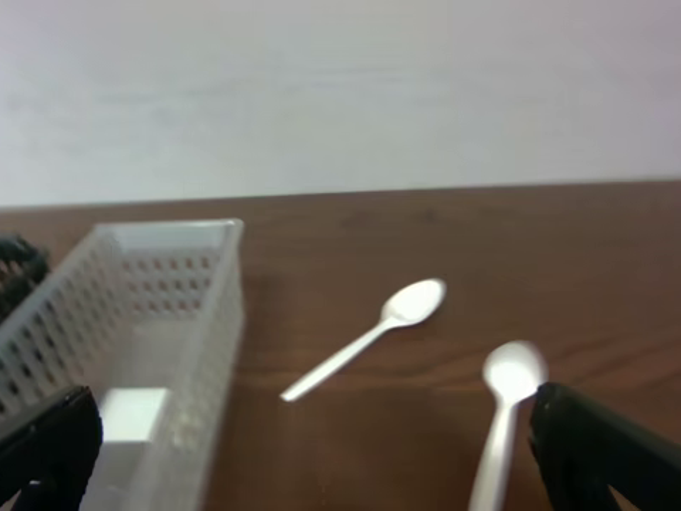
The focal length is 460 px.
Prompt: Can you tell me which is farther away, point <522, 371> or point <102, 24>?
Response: Point <102, 24>

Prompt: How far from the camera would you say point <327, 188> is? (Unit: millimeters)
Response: 621 millimeters

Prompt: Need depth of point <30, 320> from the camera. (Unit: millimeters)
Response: 271 millimeters

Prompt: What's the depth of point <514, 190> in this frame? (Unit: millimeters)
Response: 617 millimeters

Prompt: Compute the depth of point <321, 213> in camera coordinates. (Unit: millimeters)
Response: 579 millimeters

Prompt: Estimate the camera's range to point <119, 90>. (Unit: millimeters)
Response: 541 millimeters

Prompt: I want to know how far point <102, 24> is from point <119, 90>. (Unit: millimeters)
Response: 73 millimeters

